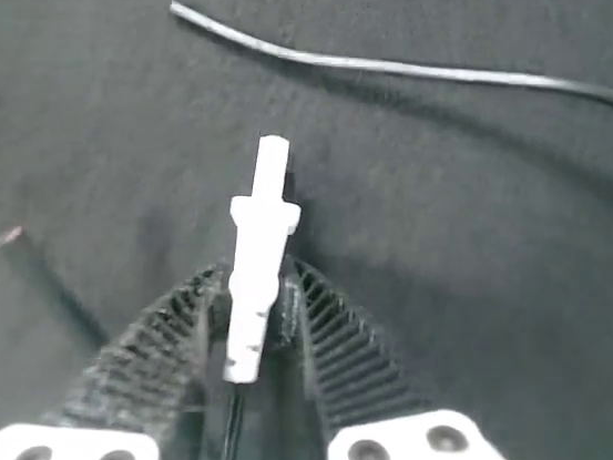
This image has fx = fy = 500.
From the viewpoint of this photo, the white two-prong plug at column 257, row 242 is 11 cm away.
The surface at column 401, row 320 is at a depth of 13 cm.
In this image, the depth of the surface at column 501, row 312 is roughly 12 cm.
The 3D distance between the surface at column 584, row 212 and the white two-prong plug at column 257, row 242 comes to 8 cm.
